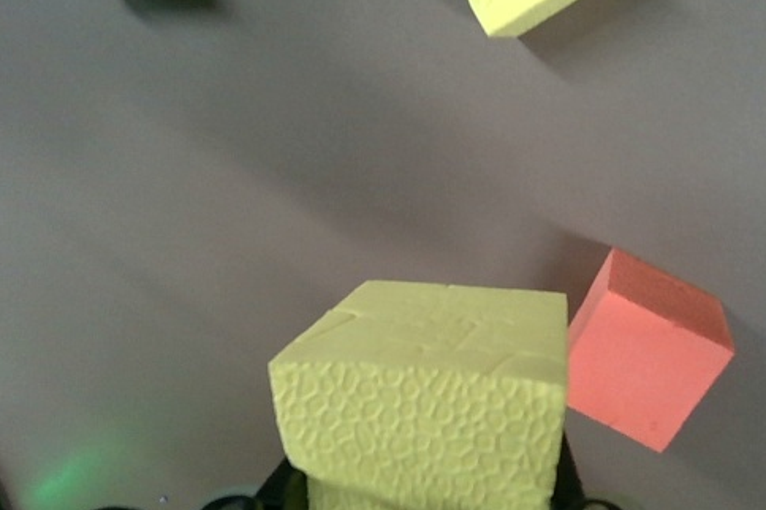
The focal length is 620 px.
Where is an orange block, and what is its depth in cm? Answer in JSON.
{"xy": [649, 336], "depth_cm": 26.3}
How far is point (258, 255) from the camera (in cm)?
37.5
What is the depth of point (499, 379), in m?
0.114
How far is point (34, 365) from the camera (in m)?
0.461
